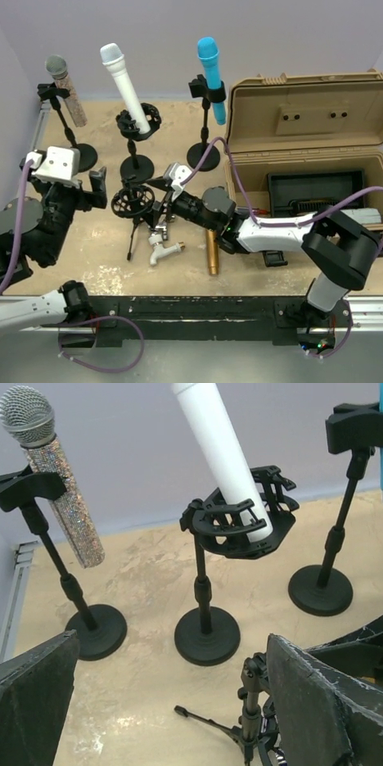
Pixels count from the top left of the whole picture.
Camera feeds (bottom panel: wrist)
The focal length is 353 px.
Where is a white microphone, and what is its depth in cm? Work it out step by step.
Position in the image: (223, 457)
Opposite edges: (207, 465), (241, 449)
Apparent size = √((241 − 207)² + (465 − 449)²) = 38 px
Physical size ≈ 3.3 cm
Depth = focal length × physical size / apparent size = 353 × 3.3 / 38 = 30.7 cm
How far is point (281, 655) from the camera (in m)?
0.122
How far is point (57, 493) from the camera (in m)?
0.389
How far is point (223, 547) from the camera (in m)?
0.336
